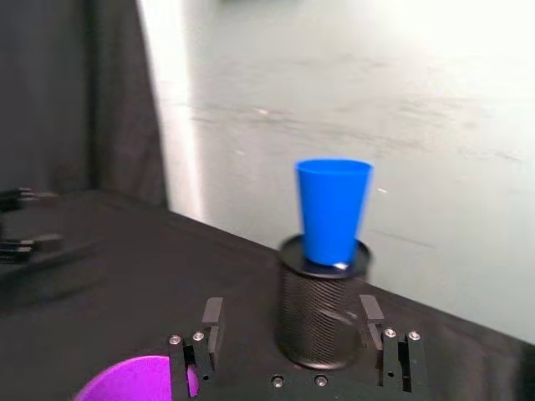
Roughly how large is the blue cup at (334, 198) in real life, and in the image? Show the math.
Physical size ~ 9.5 cm
Opposite edges: (334, 159), (334, 264)
Apparent size = 264 - 159 = 105 px
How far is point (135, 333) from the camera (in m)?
0.34
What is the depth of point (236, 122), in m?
0.88
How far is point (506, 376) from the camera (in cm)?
28.1
